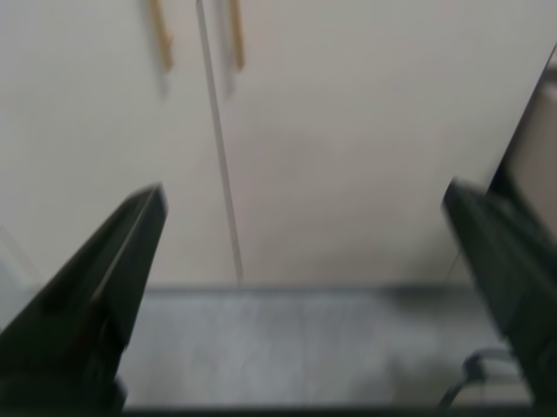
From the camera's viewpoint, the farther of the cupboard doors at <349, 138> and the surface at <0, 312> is the surface at <0, 312>.
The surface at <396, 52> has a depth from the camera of 417 millimetres.
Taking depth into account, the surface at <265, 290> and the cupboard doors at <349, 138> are 410 millimetres apart.
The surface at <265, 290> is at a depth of 784 millimetres.
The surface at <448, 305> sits 776 millimetres from the camera.
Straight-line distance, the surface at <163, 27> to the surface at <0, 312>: 571 millimetres.
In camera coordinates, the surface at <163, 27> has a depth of 377 millimetres.
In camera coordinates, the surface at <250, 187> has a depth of 547 millimetres.
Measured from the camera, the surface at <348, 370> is 685 millimetres away.
